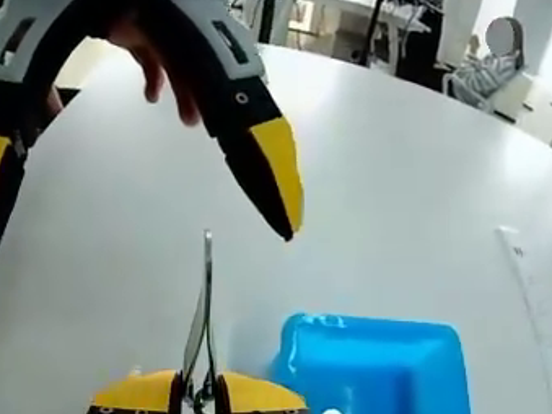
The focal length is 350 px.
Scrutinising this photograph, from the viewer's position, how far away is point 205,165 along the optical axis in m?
0.336

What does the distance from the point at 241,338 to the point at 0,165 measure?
0.588ft

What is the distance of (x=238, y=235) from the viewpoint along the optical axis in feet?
0.919

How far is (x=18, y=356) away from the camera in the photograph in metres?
0.158

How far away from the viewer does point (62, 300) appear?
7.75 inches

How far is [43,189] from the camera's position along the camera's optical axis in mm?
261

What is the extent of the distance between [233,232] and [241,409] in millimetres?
204

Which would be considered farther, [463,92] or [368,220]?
[463,92]

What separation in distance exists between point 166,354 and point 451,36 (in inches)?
167.71

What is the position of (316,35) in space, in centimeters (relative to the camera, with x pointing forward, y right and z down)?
(282.4, 42.7, -152.8)

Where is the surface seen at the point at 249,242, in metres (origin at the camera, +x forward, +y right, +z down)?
(0.278, -0.021, 0.028)

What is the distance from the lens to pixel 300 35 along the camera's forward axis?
3020mm

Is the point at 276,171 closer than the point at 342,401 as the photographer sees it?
Yes

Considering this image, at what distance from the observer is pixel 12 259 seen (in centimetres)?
20.4

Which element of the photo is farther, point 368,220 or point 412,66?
point 412,66

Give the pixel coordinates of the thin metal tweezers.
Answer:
(204, 312)

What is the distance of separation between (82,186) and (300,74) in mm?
429

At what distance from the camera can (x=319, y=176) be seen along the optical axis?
0.365 m
